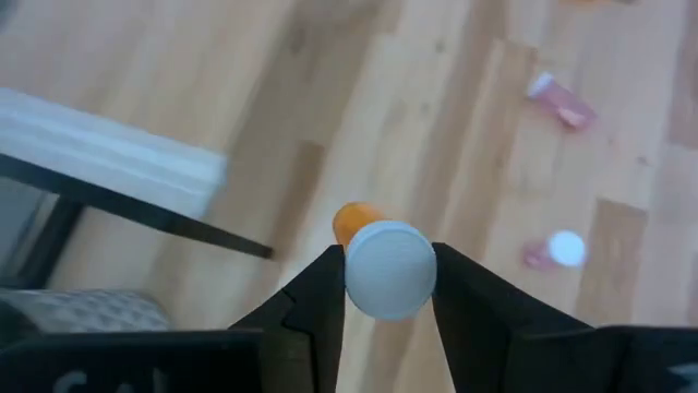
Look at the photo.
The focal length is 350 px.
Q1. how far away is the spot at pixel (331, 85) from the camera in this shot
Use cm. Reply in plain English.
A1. The z-distance from the camera to the spot at pixel (331, 85) is 38.5 centimeters.

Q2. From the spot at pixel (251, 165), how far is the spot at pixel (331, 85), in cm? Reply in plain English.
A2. As the crow flies, the spot at pixel (251, 165) to the spot at pixel (331, 85) is 12.2 centimeters.

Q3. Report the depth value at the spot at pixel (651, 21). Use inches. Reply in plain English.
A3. Along the camera's viewing axis, the spot at pixel (651, 21) is 14.9 inches out.

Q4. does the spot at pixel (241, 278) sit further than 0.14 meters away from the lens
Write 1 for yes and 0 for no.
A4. 1

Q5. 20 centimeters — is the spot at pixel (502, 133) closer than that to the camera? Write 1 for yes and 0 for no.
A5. 0

